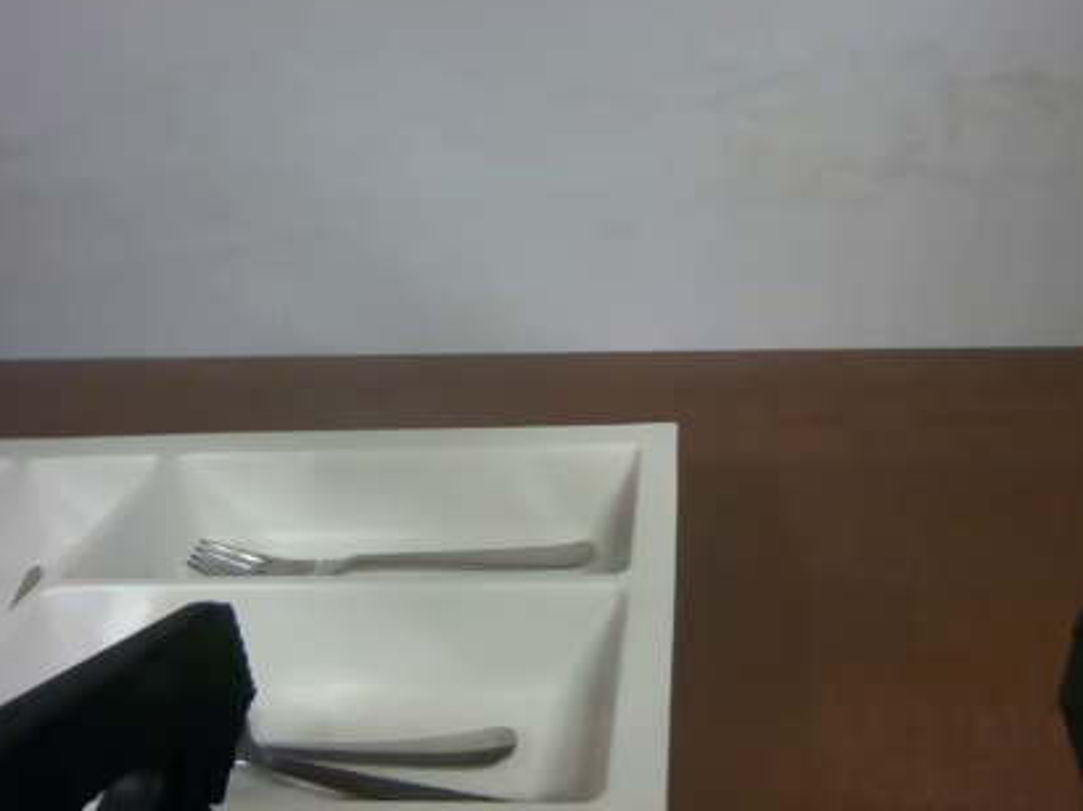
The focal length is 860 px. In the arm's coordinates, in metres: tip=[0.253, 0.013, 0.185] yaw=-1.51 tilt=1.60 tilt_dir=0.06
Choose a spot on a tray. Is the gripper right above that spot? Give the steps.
Tray: pixel (659, 532)
Where the gripper would land: below the picture
Offset right in the picture ≈ -0.003 m
Offset up in the picture ≈ 0.223 m
Picture right, in the arm's axes = (cos(yaw), sin(yaw)) = (cos(-1.51), sin(-1.51)) = (0.061, -0.998)
Picture up, in the arm's axes = (-sin(yaw), cos(yaw)) = (0.998, 0.061)
Move = offset right · picture right + offset up · picture up = -0.003 · (0.061, -0.998) + 0.223 · (0.998, 0.061) = (0.222, 0.017) m
New position = tip + move = (0.253, 0.013) + (0.222, 0.017) = (0.475, 0.030) m
Distance to move = √(0.222² + 0.017²) = 0.223 m
Lined up (within 0.02 m)? 0.223 ≥ 0.02, so no
